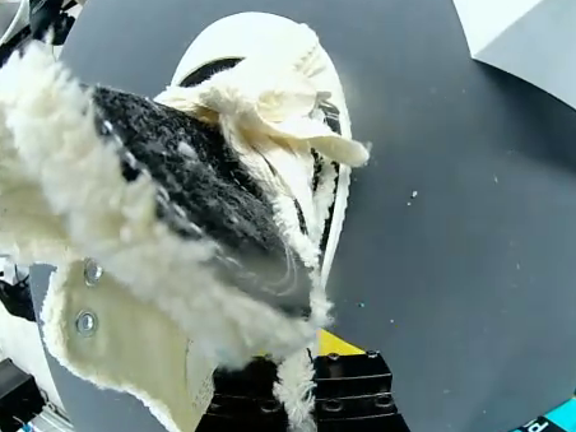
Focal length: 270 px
Camera-to-pixel column 368, row 252 range? Report lengths in cm.

15.3

Find the distance between pixel column 343, row 307 and the camera. Report lengths in cm.

15.4

From where this photo was taken, how far away is pixel column 516, row 232? Report lengths in cm.

15.0

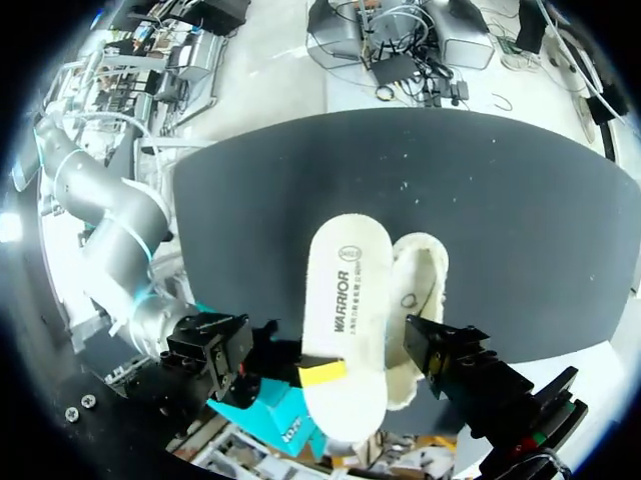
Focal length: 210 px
Camera-to-pixel column 305, row 327 range? Report lengths in cm.

16.8

Find the distance between pixel column 250, row 360 and the camera. Report lengths in cm.

17.7

From where this photo was taken, how far away is pixel column 166, row 310? Report lengths in cm.

18.9

